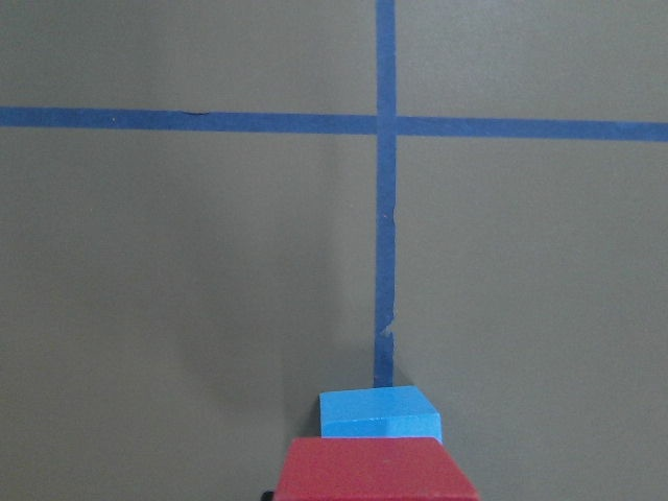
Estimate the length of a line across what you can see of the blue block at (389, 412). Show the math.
Actual size: about 5.1 cm
Endpoints: (320, 410), (441, 415)
Size in pixels = sqrt((441 - 320)^2 + (415 - 410)^2) = 121 px
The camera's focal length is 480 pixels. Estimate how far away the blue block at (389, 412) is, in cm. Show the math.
Distance = focal length * actual size / size in pixels = 480 * 5.1 / 121 = 20.2 cm
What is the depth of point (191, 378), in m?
0.237
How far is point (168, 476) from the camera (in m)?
0.235
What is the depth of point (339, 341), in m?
0.242
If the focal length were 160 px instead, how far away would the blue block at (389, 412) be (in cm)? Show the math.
Distance = focal length * actual size / size in pixels = 160 * 5.1 / 121 = 6.7 cm
